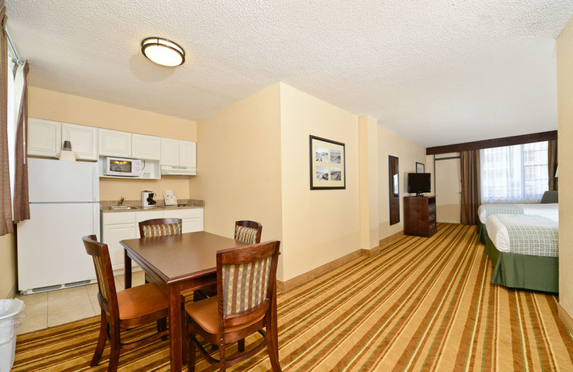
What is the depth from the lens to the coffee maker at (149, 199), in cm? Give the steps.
Edges: (147, 190), (147, 208)
Real size across the view ≈ 31.3 cm
Size in the image = 208 − 190 = 18 px
Focal length ≈ 240 px
Depth = focal length × real size ÷ size in the image = 240 × 31.3 ÷ 18 = 417.3 cm
